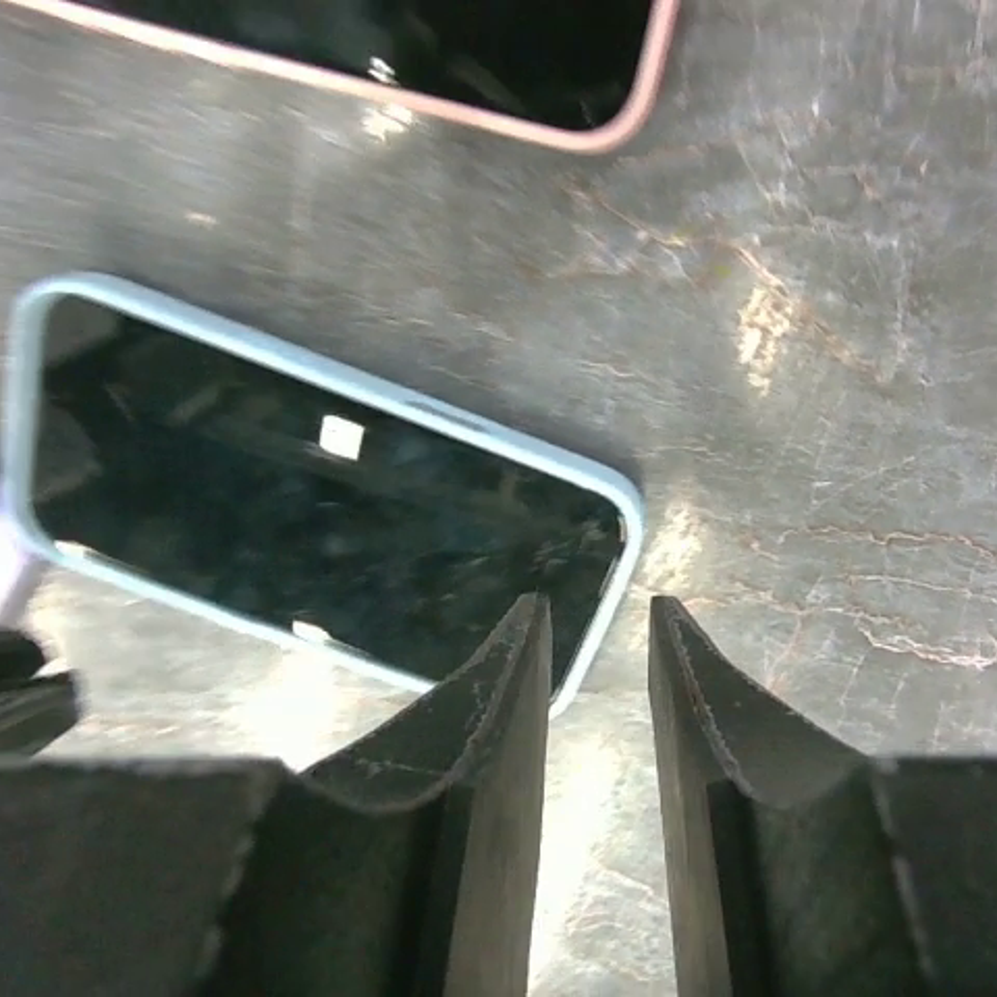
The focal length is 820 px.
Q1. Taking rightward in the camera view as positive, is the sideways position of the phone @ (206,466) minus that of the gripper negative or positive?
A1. Negative

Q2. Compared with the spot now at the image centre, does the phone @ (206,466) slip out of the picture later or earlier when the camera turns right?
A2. Earlier

